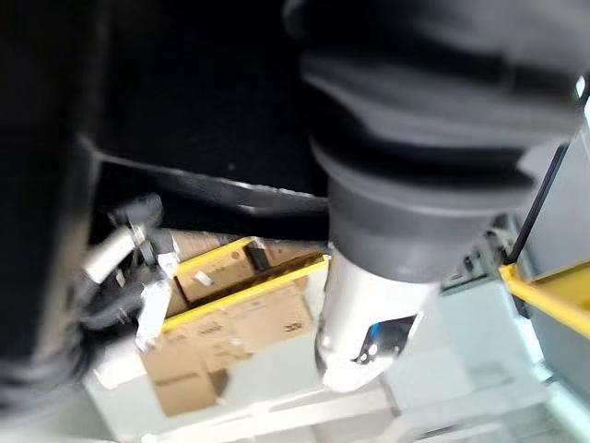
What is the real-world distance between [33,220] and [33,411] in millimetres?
184

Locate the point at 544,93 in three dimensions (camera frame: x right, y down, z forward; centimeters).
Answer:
(8.8, -4.9, 10.1)

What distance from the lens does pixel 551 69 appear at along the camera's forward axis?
10.1cm

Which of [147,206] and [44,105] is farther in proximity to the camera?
[147,206]

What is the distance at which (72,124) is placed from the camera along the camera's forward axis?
11.0cm

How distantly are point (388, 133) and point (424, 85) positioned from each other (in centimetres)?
2.0

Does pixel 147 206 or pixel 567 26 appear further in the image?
pixel 147 206

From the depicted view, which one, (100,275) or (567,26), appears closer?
(567,26)

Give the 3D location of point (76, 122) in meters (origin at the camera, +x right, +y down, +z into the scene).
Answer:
(-0.091, -0.042, 0.111)

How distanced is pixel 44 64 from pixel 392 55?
0.132m

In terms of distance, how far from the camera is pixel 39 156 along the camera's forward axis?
0.356ft

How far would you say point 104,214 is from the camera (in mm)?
145

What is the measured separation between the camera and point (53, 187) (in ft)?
0.366

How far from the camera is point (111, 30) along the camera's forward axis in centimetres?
11.0

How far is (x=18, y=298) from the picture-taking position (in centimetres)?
11.9

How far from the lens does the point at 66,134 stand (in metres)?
0.110

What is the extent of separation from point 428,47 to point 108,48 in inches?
4.83

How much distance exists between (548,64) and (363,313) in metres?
0.161

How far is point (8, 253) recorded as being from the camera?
11.3cm

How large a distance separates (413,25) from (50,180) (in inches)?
5.86

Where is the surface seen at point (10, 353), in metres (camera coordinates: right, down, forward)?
(-0.149, 0.064, 0.137)
